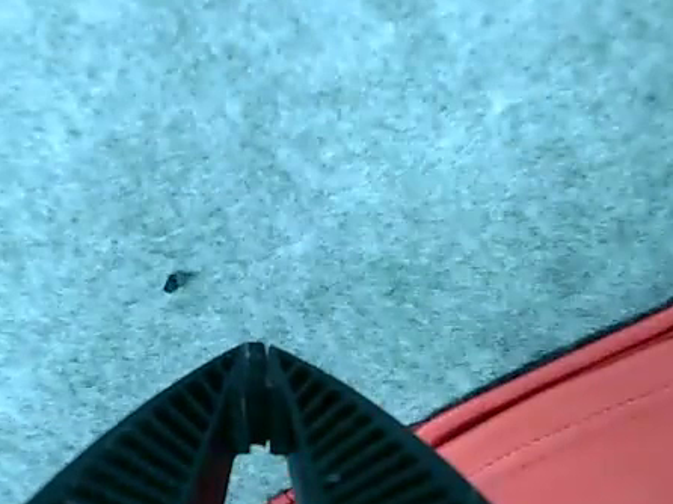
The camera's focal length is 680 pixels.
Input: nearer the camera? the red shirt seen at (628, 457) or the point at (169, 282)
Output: The point at (169, 282).
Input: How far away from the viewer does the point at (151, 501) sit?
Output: 8.8 centimetres.
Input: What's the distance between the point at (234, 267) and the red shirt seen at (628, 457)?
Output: 10.1 centimetres.
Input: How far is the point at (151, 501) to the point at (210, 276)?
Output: 5.8 centimetres.
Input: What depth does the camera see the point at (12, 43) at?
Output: 11.4 centimetres.
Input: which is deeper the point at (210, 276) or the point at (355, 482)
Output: The point at (210, 276).
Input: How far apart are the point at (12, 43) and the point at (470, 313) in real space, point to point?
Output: 10.1 centimetres.
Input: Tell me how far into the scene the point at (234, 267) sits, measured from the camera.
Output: 13.8 centimetres.
